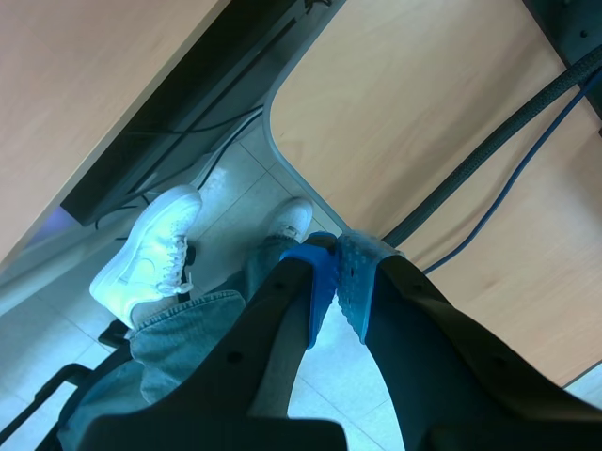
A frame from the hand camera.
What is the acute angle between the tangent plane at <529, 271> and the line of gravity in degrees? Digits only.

90

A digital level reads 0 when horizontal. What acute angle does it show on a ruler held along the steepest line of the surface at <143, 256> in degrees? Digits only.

4

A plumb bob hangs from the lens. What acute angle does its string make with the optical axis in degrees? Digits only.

19

